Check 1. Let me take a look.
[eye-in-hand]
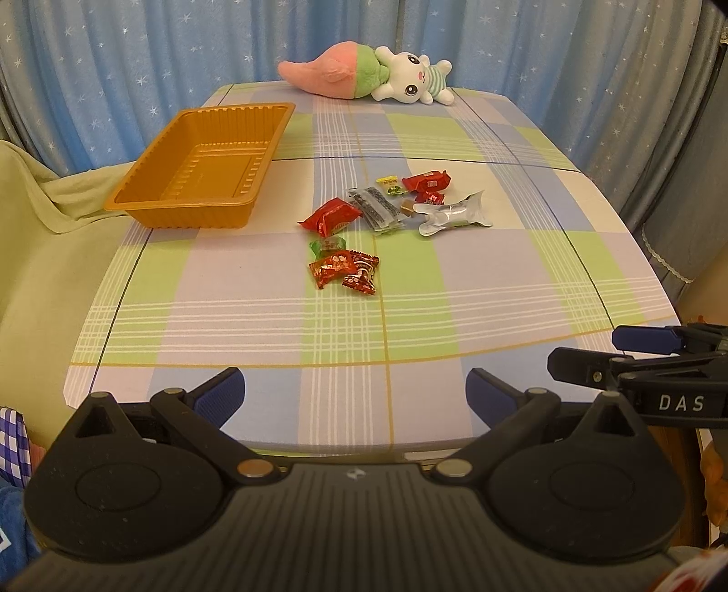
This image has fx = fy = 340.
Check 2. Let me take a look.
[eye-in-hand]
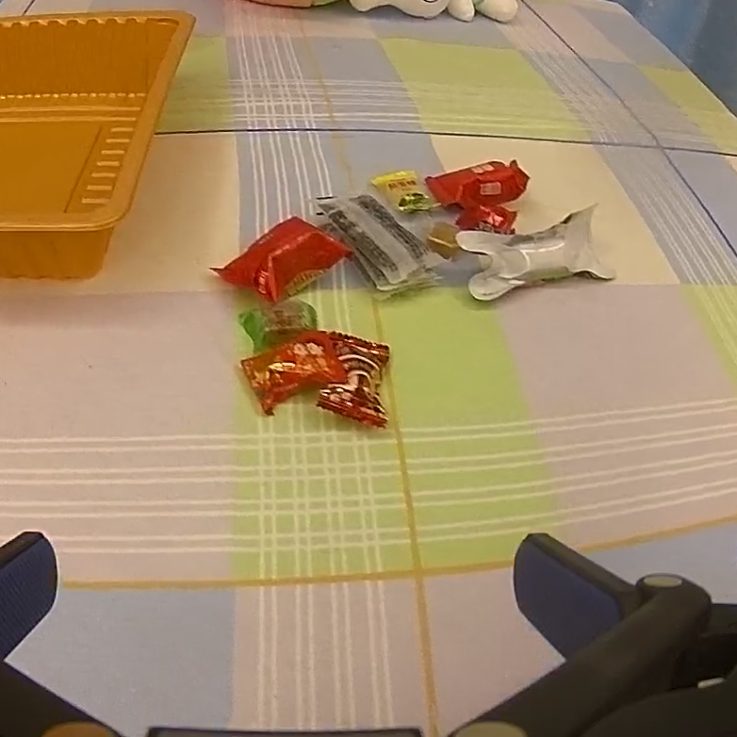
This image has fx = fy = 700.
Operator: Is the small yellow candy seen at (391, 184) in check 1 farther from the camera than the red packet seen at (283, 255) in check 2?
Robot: yep
